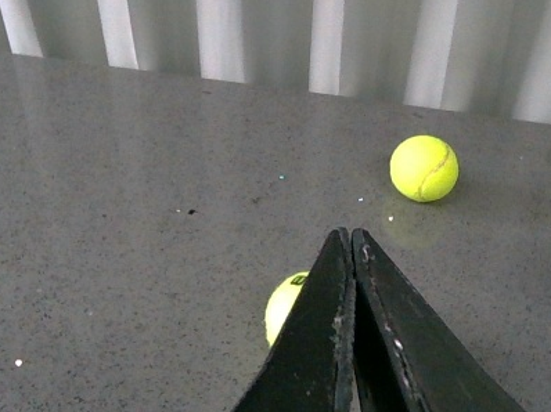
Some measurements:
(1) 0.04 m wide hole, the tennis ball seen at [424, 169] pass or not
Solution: No
